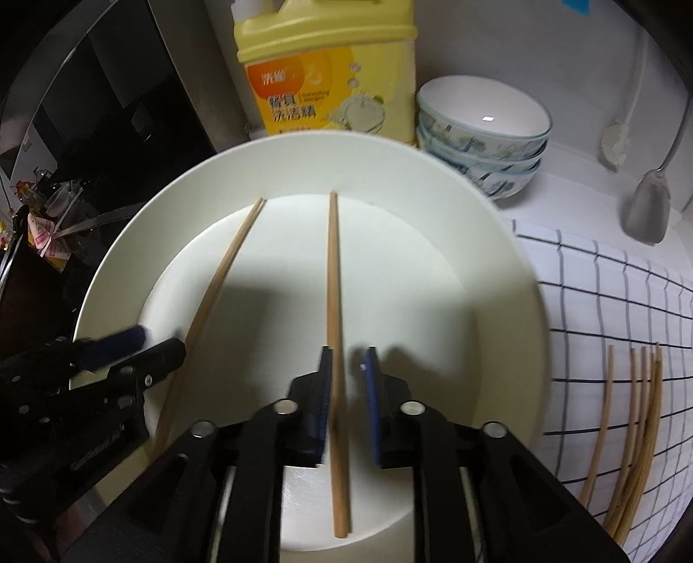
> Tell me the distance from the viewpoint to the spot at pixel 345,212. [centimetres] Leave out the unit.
20.0
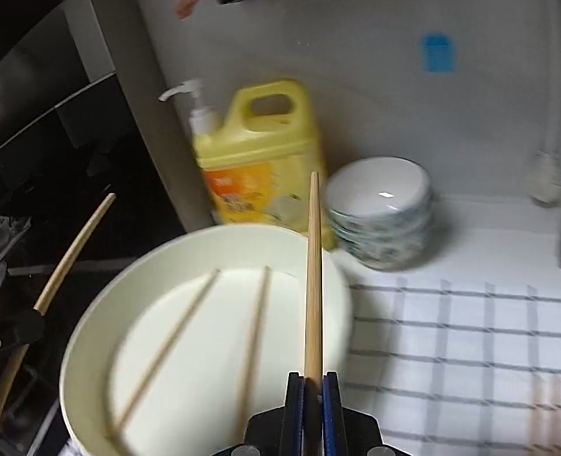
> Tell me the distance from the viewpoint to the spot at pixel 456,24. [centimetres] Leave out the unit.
30.8
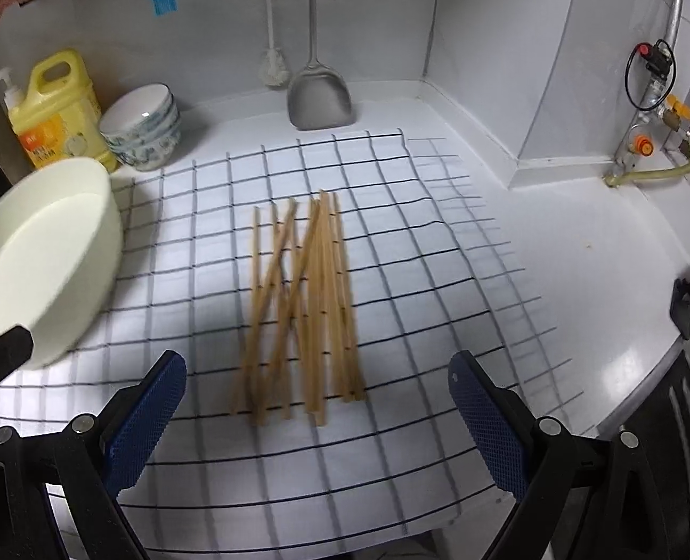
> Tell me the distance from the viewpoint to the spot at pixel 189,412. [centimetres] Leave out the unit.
23.7
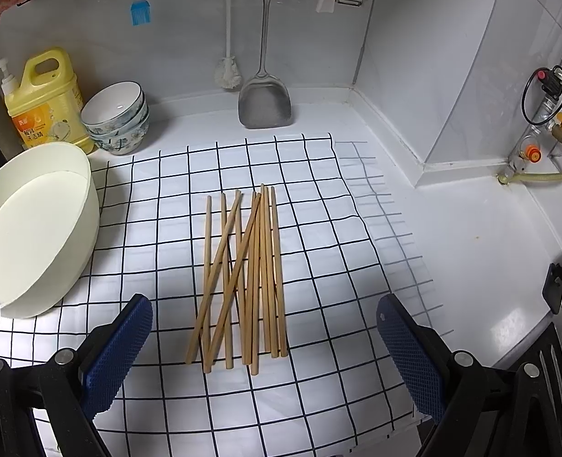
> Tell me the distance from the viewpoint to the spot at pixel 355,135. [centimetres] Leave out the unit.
51.7
